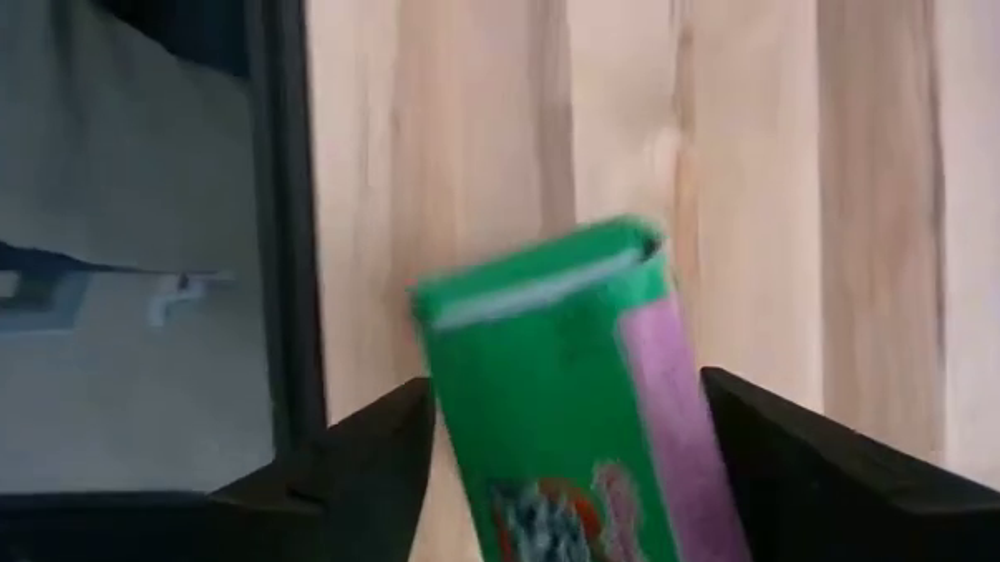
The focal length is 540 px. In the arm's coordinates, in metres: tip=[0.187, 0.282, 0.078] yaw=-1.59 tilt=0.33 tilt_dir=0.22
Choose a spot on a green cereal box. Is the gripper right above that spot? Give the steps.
Green cereal box: pixel (571, 413)
Where the gripper would land: (574, 389)
Offset right in the picture ~ 0.000 m
Offset up in the picture ~ 0.005 m, after correcting for the viewing angle (in raw pixels, the point is below the landing spot)
Picture right, in the arm's axes = (cos(yaw), sin(yaw)) = (cos(-1.59), sin(-1.59)) = (-0.019, -1.000)
Picture up, in the arm's axes = (-sin(yaw), cos(yaw)) = (1.000, -0.019)
Move = offset right * picture right + offset up * picture up = 0.000 * (-0.019, -1.000) + 0.005 * (1.000, -0.019) = (0.005, 0.000) m
New position = tip + move = (0.187, 0.282) + (0.005, 0.000) = (0.192, 0.282) m
Distance to move = sqrt(0.005**2 + 0.000**2) = 0.005 m
Lined up (within 0.02 m)? 0.005 < 0.02, so yes
